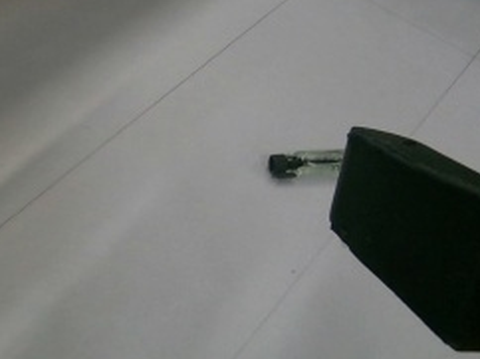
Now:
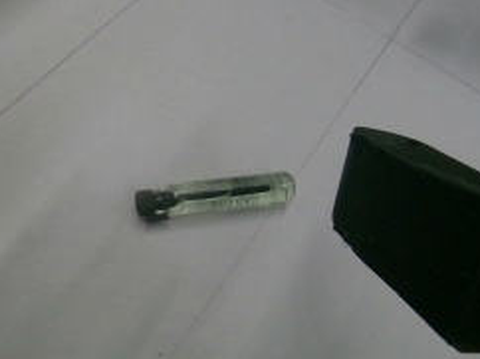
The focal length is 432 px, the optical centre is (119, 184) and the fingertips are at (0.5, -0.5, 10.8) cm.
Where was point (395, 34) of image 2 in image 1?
[478, 54]
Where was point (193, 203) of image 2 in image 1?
[315, 166]
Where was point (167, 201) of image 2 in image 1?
[296, 162]
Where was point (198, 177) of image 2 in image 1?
[318, 147]
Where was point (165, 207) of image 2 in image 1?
[294, 167]
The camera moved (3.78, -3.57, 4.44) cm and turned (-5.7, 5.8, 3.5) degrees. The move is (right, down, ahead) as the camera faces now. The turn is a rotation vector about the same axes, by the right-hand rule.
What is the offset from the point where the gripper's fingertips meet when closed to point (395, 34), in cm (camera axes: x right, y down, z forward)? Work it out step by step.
Match in image 1: (478, 54)
Lens distortion: small
Corrected for the turn = (478, 54) rotated by (5.7, -5.8, -3.5) degrees = (412, -3)
Parallax in y = -3 - 34 = -37 px
Pixels from centre = -3 - 184 = -187 px
Depth = (focal length * move down - pixels from centre * move ahead) / parallax = (432 * (-3.57) - (-187) * 4.44) / (-37) = (-1542.24 - (-830.28)) / (-37) = -711.96 / (-37) = 19.2 cm
Right of the camera: about 12.4 cm
Down from the camera: about -6.8 cm
Offset = (right, down, depth) - fingertips = (12.4, -6.8, 19.2) - (0.5, -0.5, 10.8) = (11.9, -6.3, 8.4) cm
Between the fingers? no
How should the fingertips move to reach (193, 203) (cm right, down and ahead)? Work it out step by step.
Match in image 1: (315, 166)
Lens distortion: small
Corrected for the turn = (315, 166) rotated by (5.7, -5.8, -3.5) degrees = (263, 114)
Parallax in y = 114 - 203 = -89 px
Pixels from centre = 114 - 184 = -70 px
Depth = (focal length * move down - pixels from centre * move ahead) / parallax = (432 * (-3.57) - (-70) * 4.44) / (-89) = (-1542.24 - (-310.8)) / (-89) = -1231.44 / (-89) = 13.8 cm
Right of the camera = (x - centre x) * depth / focal length = (193 - 119) * 13.8 / 432 = 2.4 cm
Down from the camera = (y - centre y) * depth / focal length = (203 - 184) * 13.8 / 432 = 0.6 cm
Offset = (right, down, depth) - fingertips = (2.4, 0.6, 13.8) - (0.5, -0.5, 10.8) = (1.9, 1.1, 3.0) cm
Between the fingers? no
